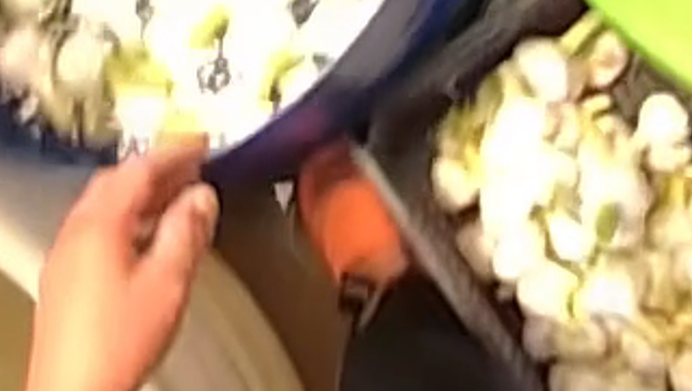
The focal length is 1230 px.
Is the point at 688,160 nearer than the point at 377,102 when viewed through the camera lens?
No

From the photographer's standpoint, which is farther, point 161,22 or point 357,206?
point 357,206

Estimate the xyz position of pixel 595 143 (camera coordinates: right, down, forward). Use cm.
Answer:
(23.1, -4.8, 112.6)

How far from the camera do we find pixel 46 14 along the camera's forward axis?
1063mm

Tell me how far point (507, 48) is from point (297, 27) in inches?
8.53

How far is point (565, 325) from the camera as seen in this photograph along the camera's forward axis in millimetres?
1150

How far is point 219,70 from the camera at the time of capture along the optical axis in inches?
40.82

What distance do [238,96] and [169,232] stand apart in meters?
0.53

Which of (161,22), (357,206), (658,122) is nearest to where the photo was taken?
(161,22)

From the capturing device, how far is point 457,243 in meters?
1.20

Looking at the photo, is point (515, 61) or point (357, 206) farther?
point (357, 206)

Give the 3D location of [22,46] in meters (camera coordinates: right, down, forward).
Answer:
(-0.280, -0.129, 1.066)

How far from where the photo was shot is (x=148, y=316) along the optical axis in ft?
1.61

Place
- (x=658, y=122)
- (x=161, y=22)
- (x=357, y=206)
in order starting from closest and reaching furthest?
(x=161, y=22), (x=658, y=122), (x=357, y=206)

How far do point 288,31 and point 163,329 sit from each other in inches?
22.45

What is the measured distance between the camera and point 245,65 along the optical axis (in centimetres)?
103.3

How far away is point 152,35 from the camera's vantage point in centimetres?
104.2

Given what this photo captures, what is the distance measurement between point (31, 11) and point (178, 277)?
0.63 m

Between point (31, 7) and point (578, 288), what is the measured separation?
564 mm

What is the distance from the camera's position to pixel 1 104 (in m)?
1.07

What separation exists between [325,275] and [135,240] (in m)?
0.74

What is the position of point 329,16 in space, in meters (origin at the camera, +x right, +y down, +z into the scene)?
(-0.014, -0.150, 1.025)

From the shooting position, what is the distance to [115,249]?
49.9 cm
